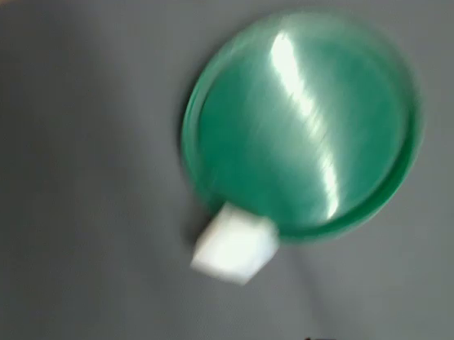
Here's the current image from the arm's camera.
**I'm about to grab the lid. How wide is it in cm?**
8.8 centimetres

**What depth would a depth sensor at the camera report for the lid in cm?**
18.4 centimetres

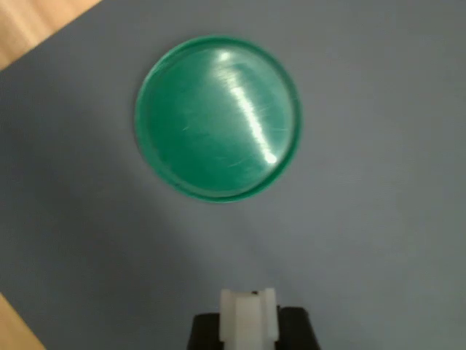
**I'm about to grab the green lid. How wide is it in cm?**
9.0 centimetres

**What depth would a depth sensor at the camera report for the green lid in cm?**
24.1 centimetres

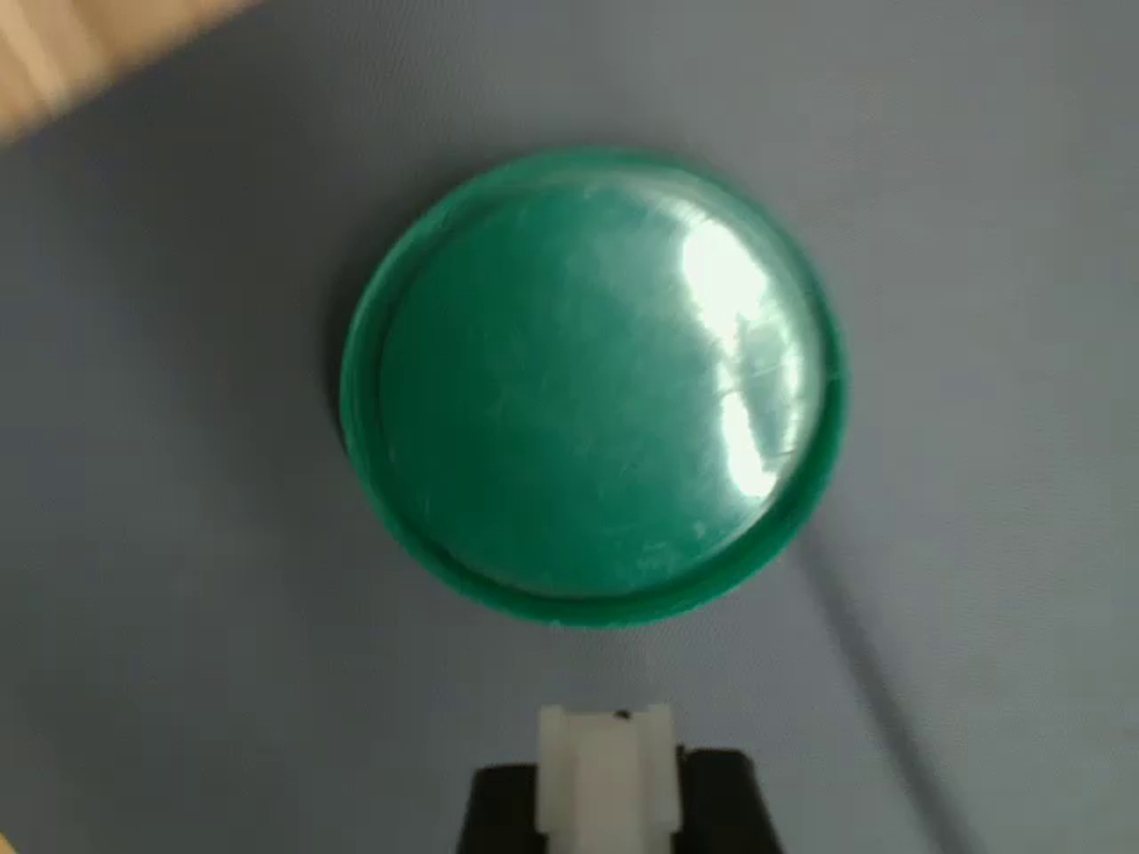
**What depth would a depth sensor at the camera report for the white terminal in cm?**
10.6 centimetres

